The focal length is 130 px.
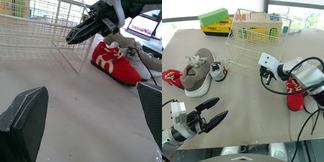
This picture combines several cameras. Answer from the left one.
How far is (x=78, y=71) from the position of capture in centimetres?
33.2

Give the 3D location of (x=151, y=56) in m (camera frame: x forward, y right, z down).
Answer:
(0.437, 0.231, -0.080)

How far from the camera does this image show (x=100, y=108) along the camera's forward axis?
0.787 feet

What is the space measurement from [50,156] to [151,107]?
121 millimetres

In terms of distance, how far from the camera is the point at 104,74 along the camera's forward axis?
36.7cm

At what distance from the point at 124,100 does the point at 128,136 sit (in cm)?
9.6

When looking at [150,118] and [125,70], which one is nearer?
[150,118]

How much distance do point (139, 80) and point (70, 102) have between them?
0.704 ft

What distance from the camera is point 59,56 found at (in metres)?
0.376

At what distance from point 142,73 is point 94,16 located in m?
0.217

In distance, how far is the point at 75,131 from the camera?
0.604 ft

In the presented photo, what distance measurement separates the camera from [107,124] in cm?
21.3

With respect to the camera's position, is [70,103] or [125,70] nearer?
[70,103]

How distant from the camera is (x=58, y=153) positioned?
0.152 meters

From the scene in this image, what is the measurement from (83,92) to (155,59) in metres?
0.312

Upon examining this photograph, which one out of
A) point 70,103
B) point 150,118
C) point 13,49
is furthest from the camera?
point 13,49

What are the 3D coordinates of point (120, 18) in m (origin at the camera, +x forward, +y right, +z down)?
(0.263, 0.079, -0.124)

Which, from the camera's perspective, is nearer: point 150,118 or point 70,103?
point 150,118

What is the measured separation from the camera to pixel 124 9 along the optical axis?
0.265 m

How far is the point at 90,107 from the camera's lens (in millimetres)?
236

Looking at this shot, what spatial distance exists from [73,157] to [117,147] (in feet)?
0.212

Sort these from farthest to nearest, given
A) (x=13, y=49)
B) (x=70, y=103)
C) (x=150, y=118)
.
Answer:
1. (x=13, y=49)
2. (x=70, y=103)
3. (x=150, y=118)

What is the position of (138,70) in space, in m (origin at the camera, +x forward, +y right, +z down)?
(0.390, 0.168, -0.029)
